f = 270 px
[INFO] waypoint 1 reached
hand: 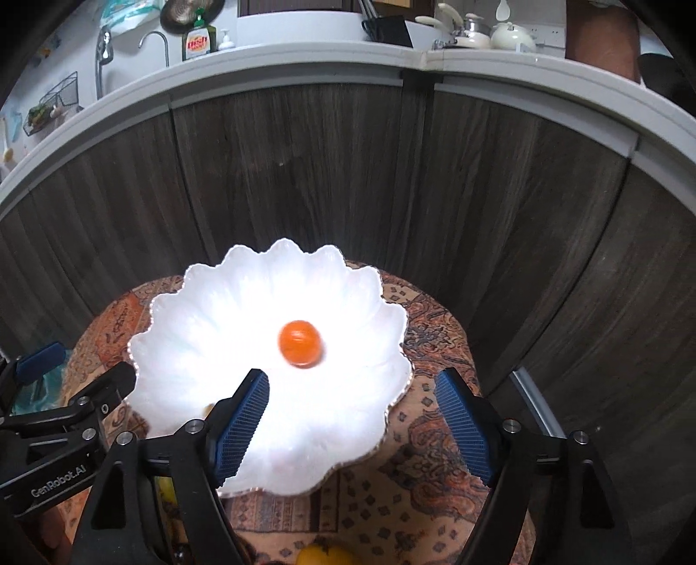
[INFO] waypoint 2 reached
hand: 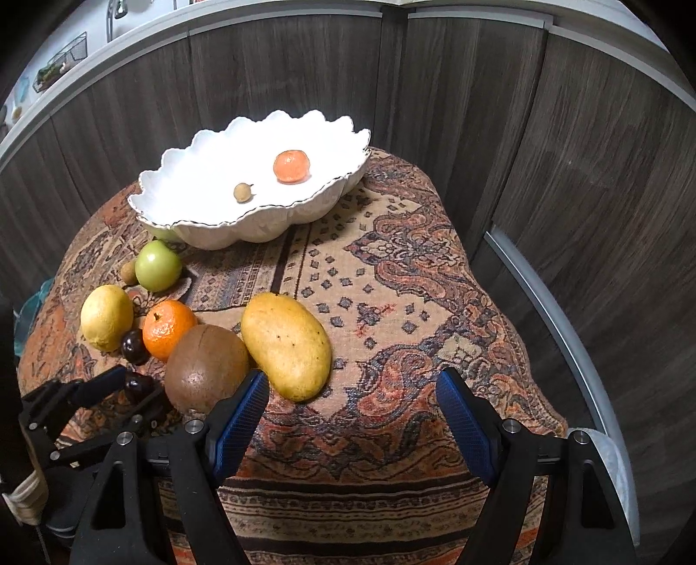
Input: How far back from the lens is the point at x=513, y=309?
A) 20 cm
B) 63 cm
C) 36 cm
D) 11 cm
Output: C
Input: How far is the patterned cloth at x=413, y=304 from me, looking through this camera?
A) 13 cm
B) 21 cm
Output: B
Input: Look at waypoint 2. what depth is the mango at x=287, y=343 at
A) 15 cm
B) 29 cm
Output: A
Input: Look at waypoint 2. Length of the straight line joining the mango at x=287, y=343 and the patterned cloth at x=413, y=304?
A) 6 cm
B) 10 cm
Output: B
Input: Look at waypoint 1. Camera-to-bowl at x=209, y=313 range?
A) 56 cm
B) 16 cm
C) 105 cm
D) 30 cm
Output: D
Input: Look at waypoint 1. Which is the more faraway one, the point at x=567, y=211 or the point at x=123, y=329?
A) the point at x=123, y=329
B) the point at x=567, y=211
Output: A
